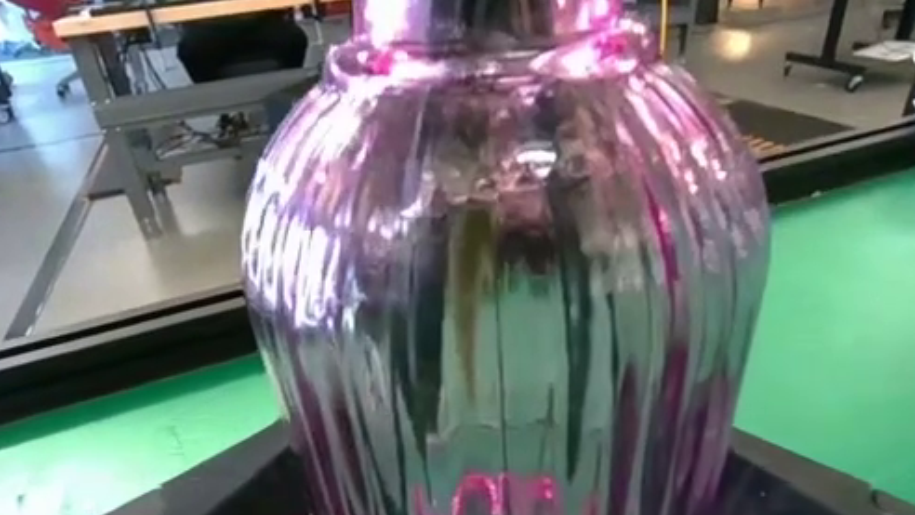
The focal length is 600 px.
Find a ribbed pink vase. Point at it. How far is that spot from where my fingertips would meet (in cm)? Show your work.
Where the fingertips would meet: pixel (498, 438), depth ≈ 11.0 cm
Ribbed pink vase: pixel (504, 227), depth ≈ 5.8 cm
Ahead = object depth - fingertip depth = 5.8 - 11.0 = -5.2 cm
Right of the fingertips ≈ -0.4 cm
Down from the fingertips ≈ -2.9 cm
Straight-line distance = √(ahead² + right² + down²) = √((-5.2)² + (-0.4)² + (-2.9)²) = 6.0 cm
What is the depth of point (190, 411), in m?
0.19
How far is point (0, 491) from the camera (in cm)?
16.4
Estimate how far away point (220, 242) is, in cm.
238.5
